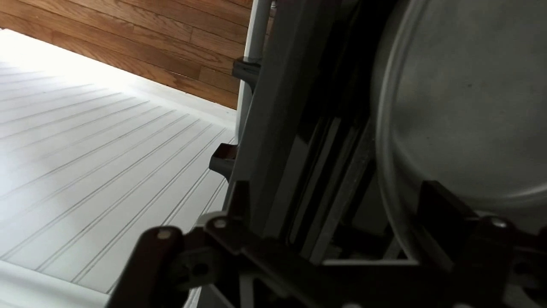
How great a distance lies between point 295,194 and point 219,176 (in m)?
0.494

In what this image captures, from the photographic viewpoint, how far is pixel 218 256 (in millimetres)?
111

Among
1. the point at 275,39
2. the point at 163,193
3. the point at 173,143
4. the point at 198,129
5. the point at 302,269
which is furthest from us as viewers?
the point at 198,129

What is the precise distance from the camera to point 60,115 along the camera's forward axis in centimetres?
76.5

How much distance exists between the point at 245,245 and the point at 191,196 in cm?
53.6

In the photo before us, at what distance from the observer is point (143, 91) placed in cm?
109.7

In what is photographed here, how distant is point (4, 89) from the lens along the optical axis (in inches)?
31.59

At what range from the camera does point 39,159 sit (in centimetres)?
57.5

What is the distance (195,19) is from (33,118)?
634 millimetres

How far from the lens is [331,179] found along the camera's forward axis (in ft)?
0.764

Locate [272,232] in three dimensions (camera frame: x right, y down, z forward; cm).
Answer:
(-0.3, 6.2, 25.5)

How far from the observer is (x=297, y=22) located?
182 millimetres

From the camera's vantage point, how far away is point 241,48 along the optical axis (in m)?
1.136

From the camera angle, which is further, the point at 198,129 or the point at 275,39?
the point at 198,129

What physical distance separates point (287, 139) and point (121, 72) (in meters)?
1.199

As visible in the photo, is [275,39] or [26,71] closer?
[275,39]

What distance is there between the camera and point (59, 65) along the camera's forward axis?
1.122 metres

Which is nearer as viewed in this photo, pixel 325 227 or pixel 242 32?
pixel 325 227

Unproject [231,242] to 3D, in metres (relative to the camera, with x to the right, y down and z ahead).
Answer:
(-0.014, 0.028, 0.103)

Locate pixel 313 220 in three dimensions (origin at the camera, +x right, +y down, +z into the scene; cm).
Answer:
(3.0, 5.1, 25.0)

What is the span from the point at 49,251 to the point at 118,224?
3.71 inches

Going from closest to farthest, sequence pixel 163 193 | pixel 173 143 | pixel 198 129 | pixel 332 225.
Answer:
pixel 332 225 < pixel 163 193 < pixel 173 143 < pixel 198 129

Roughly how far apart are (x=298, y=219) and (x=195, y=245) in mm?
151
